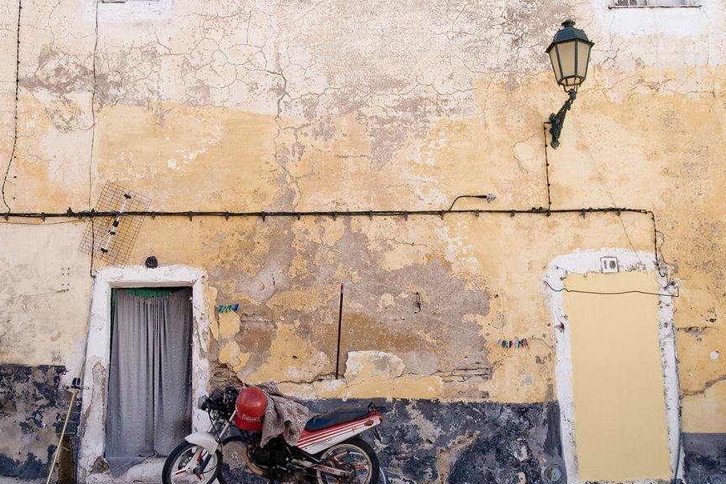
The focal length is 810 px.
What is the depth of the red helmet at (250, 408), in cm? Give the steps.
Opposite edges: (250, 386), (250, 431)
Physical size ≈ 34.7 cm
Size in pixels = 431 - 386 = 45 px
Distance = focal length * physical size / size in pixels = 810 * 34.7 / 45 = 624.6 cm
